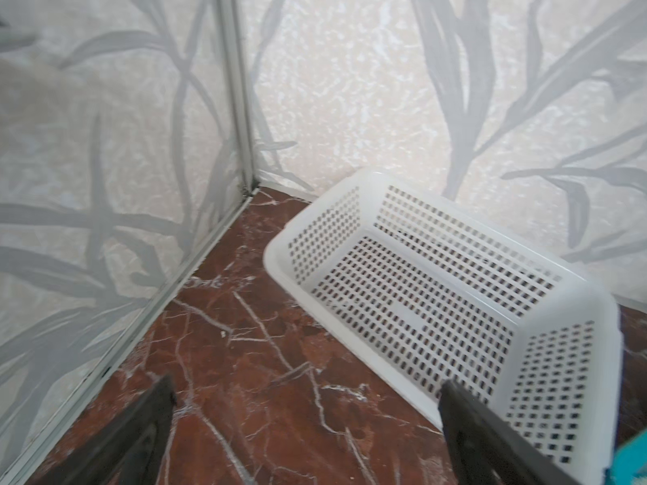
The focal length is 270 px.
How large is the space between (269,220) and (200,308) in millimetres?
193

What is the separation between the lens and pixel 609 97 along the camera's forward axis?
0.344 meters

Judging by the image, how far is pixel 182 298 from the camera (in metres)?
0.392

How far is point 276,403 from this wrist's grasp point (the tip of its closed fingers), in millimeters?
270

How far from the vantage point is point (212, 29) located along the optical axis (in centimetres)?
39.6

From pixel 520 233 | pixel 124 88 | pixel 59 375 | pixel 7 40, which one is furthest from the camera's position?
pixel 520 233

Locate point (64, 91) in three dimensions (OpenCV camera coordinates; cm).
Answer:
(-25.4, -13.8, 24.8)

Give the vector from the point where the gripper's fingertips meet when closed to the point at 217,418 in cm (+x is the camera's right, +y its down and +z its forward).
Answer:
(-11.7, 14.0, 21.5)

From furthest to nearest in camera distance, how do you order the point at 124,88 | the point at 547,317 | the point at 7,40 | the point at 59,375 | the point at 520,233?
the point at 520,233
the point at 547,317
the point at 59,375
the point at 124,88
the point at 7,40

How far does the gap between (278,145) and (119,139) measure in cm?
27.8

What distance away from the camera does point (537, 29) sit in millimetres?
323

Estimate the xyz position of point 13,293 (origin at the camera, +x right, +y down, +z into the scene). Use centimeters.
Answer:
(-31.6, 4.8, 25.4)

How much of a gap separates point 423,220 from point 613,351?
9.56 inches

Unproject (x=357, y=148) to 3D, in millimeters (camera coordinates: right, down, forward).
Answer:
(57, -156, 488)

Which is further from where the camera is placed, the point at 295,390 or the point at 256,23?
the point at 256,23

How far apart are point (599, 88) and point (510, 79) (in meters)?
0.092

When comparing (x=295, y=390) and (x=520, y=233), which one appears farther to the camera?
(x=520, y=233)

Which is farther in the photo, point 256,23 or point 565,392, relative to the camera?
point 256,23

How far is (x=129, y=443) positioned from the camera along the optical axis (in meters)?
0.070

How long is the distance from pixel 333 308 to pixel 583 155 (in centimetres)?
39.0

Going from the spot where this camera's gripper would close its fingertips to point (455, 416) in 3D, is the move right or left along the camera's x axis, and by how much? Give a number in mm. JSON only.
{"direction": "right", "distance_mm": 47}

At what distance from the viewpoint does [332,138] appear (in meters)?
0.489

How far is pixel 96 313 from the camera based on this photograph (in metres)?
0.347

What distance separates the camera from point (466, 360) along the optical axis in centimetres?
38.6

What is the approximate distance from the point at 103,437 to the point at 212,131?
0.478m

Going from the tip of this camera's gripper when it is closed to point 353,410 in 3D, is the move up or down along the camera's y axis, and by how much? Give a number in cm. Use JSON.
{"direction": "down", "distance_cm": 13.8}

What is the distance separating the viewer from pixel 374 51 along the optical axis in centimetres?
38.3
